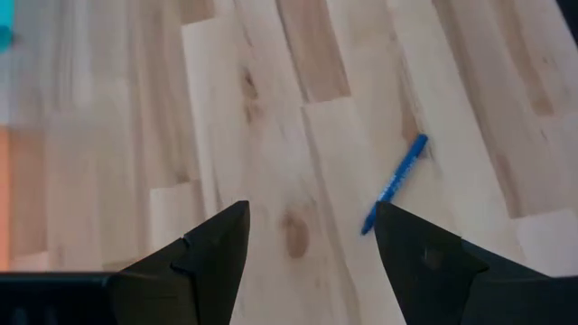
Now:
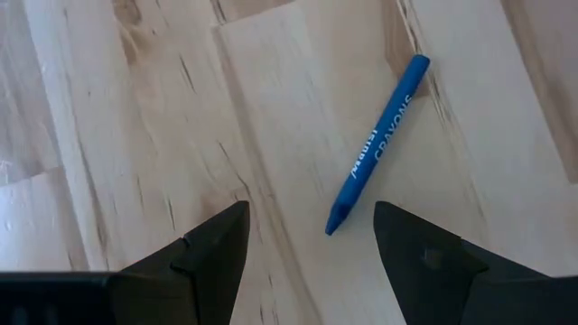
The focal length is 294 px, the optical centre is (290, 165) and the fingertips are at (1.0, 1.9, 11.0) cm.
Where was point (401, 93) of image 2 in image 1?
[411, 155]
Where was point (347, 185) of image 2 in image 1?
[375, 206]
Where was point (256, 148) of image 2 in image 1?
[322, 180]
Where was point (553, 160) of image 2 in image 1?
[500, 204]
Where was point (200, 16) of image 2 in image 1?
[293, 99]
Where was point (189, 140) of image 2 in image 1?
[281, 172]
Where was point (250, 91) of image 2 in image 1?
[322, 148]
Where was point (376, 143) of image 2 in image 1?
[394, 182]
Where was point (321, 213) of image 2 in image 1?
[358, 223]
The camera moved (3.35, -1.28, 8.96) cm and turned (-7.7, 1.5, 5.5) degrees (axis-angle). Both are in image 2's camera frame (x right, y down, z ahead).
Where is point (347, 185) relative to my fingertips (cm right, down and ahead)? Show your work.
Match in image 1: (375, 206)
Lens distortion: small
Without the rotation = (375, 206) rotated by (7.7, -1.5, -5.5) degrees = (368, 158)
Shift in y = 158 − 185 = -27 px
Pixels from centre = 158 − 165 = -7 px
Depth = (focal length × move down − pixels from centre × move ahead) / shift = (294 × (-1.28) − (-7) × 8.96) / (-27) = (-376.32 − (-62.72)) / (-27) = -313.6 / (-27) = 11.6 cm
Right of the camera = (x − centre x) × depth / focal length = (347 − 290) × 11.6 / 294 = 2.2 cm
Down from the camera = (y − centre y) × depth / focal length = (185 − 165) × 11.6 / 294 = 0.8 cm
Offset = (right, down, depth) − fingertips = (2.2, 0.8, 11.6) − (1.0, 1.9, 11.0) = (1.2, -1.1, 0.6) cm
Would closing now pinch that exact spot? maybe
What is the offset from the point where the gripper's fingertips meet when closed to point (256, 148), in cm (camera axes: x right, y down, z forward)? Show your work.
Match in image 1: (322, 180)
Lens distortion: small
Without the rotation = (322, 180) rotated by (7.7, -1.5, -5.5) degrees = (314, 138)
Shift in x = 314 − 256 = 58 px
Pixels from centre = 314 − 290 = 24 px
Depth = (focal length × move right − pixels from centre × move ahead) / shift = (294 × 3.35 − 24 × 8.96) / 58 = (984.9 − 215.04) / 58 = 769.86 / 58 = 13.3 cm
Right of the camera = (x − centre x) × depth / focal length = (256 − 290) × 13.3 / 294 = -1.5 cm
Down from the camera = (y − centre y) × depth / focal length = (148 − 165) × 13.3 / 294 = -0.8 cm
Offset = (right, down, depth) − fingertips = (-1.5, -0.8, 13.3) − (1.0, 1.9, 11.0) = (-2.5, -2.7, 2.3) cm
Would closing now pinch that exact spot? no
